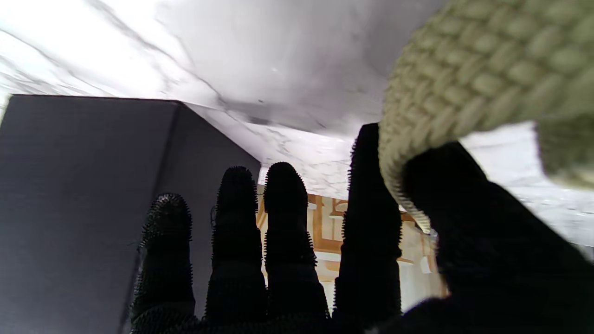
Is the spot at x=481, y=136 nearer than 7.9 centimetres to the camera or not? no
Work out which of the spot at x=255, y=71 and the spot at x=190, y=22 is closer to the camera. the spot at x=190, y=22
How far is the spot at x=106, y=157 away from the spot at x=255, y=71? 10.3 centimetres
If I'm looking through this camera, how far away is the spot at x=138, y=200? 13.0 centimetres
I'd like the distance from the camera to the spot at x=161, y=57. 9.9 centimetres
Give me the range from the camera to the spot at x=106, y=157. 14.0 centimetres
